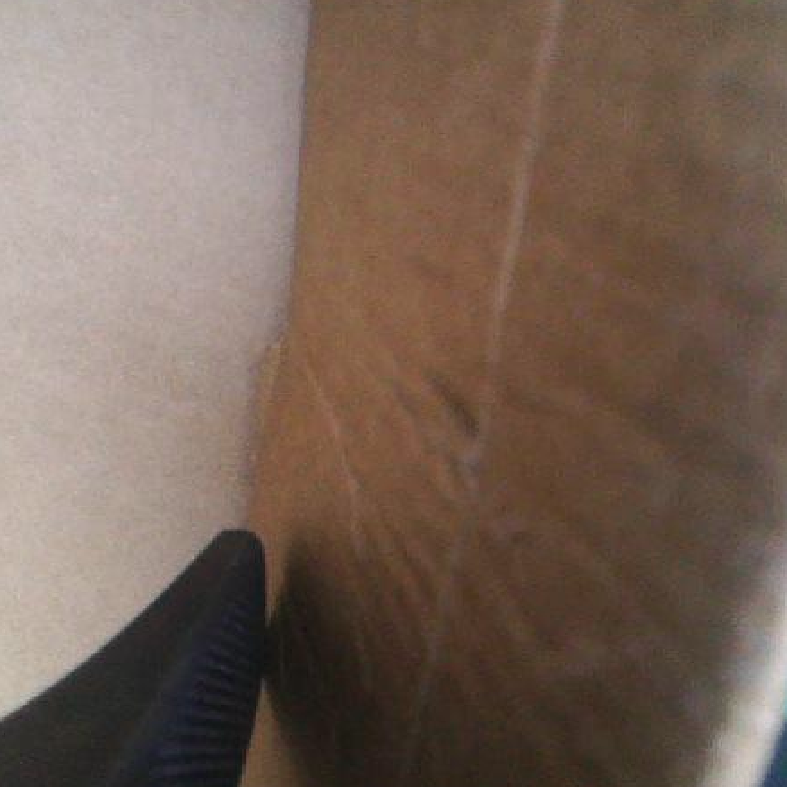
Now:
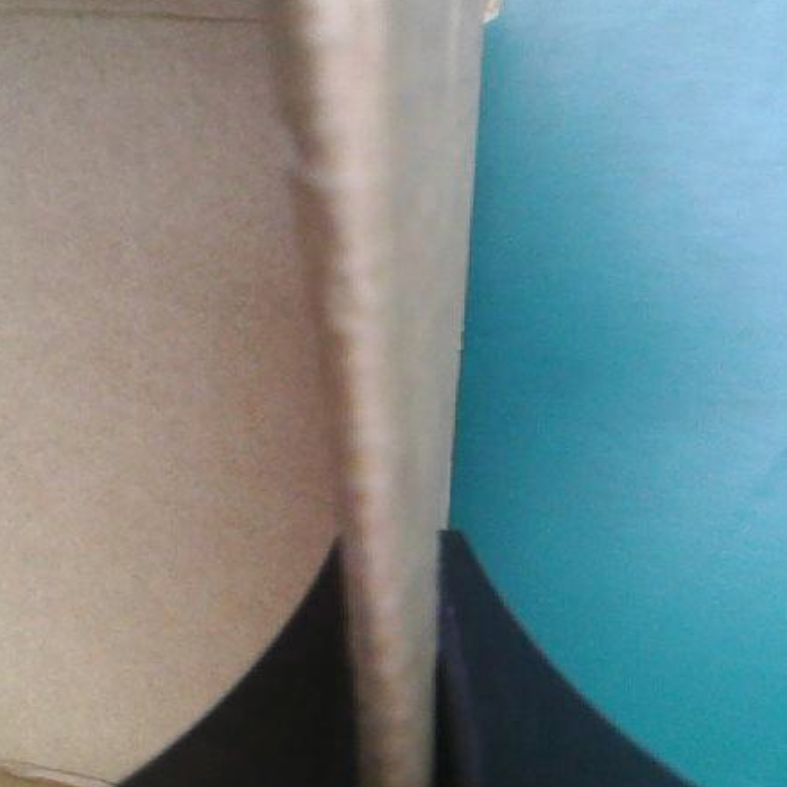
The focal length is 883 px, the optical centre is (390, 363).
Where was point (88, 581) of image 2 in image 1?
hidden
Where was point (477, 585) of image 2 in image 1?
on the gripper
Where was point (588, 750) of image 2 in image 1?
on the gripper
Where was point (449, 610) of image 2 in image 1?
on the gripper
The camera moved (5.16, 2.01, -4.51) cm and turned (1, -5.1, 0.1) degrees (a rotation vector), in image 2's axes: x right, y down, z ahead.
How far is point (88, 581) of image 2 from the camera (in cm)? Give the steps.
In image 1: hidden, so can't triangulate
Depth ~ 21.1 cm
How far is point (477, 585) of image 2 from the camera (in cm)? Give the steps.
In image 1: it moves with the camera, so can't triangulate
Depth ~ 10.1 cm
